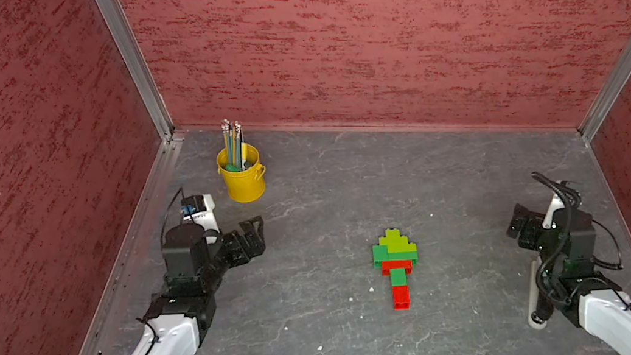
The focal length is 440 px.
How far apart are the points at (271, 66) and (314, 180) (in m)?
0.303
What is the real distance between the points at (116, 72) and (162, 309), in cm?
66.3
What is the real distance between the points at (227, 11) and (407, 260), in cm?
67.8
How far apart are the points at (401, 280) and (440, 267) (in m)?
0.106
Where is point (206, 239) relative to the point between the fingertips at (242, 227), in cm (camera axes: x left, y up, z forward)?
0.8, 0.5, -18.3
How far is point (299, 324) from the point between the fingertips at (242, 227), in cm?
22.8
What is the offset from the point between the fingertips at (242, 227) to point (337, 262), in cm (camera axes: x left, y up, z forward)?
-18.3, -9.1, 10.8
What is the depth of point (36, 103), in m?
0.766
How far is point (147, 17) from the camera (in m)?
1.004
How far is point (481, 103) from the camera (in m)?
1.189
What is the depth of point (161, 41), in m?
1.051
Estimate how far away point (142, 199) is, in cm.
114.8
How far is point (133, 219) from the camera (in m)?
1.101
